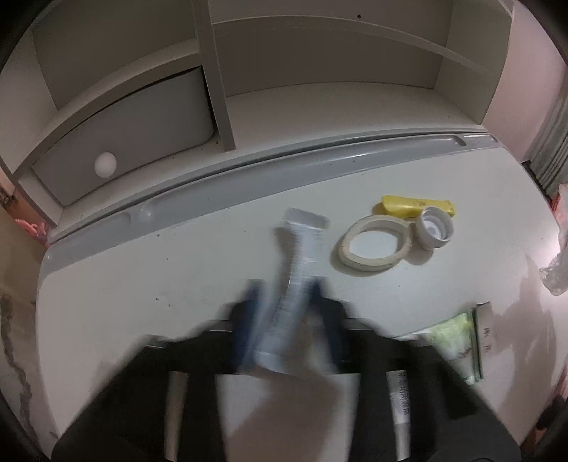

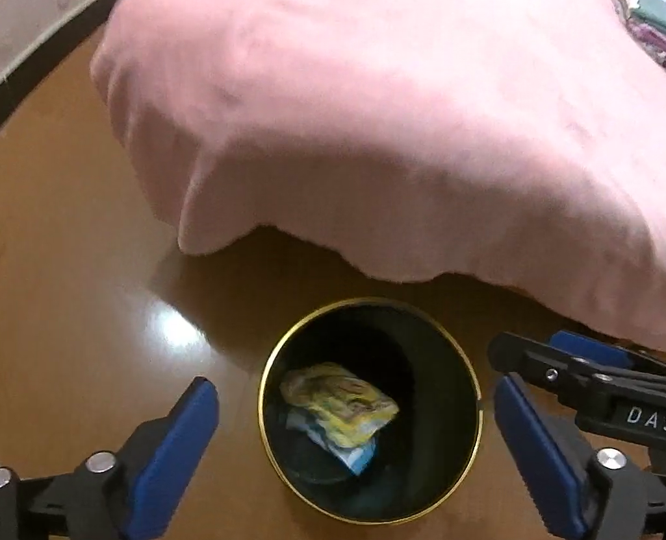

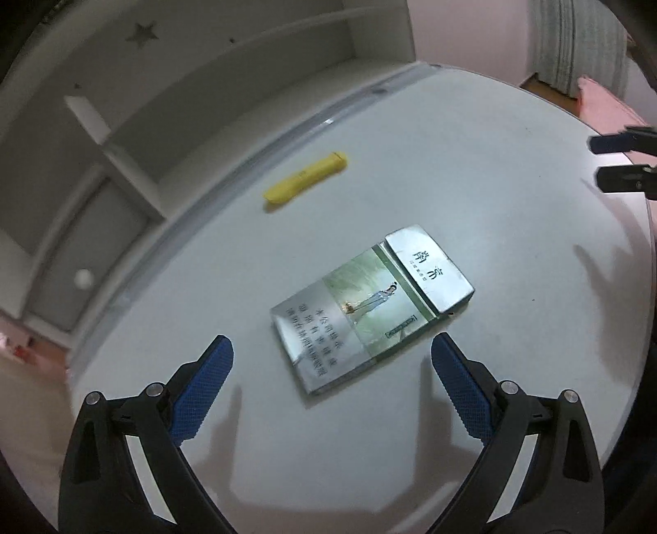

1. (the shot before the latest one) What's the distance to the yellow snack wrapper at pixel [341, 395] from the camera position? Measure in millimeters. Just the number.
562
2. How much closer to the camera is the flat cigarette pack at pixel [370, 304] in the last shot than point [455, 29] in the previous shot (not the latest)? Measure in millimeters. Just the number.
296
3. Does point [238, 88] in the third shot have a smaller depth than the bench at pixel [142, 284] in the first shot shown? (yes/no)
no
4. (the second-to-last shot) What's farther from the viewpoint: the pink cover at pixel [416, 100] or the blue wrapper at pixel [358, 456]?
blue wrapper
